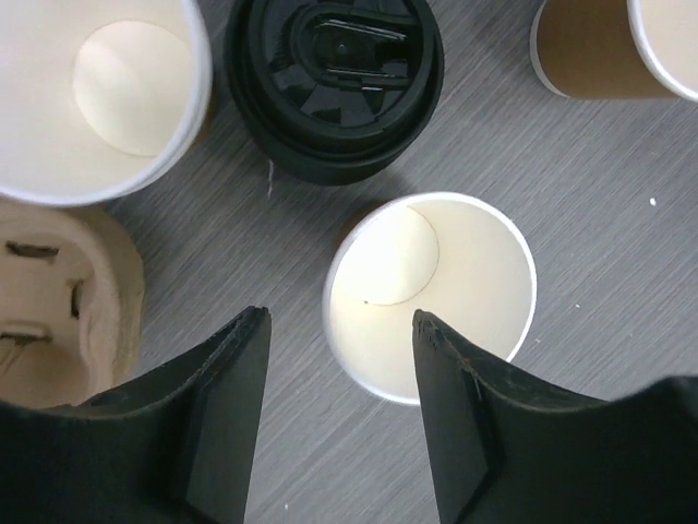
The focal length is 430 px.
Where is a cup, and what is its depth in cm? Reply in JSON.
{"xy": [442, 253], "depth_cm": 25.0}
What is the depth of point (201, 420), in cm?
7.7
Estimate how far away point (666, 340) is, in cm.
29.9
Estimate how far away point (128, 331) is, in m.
0.187
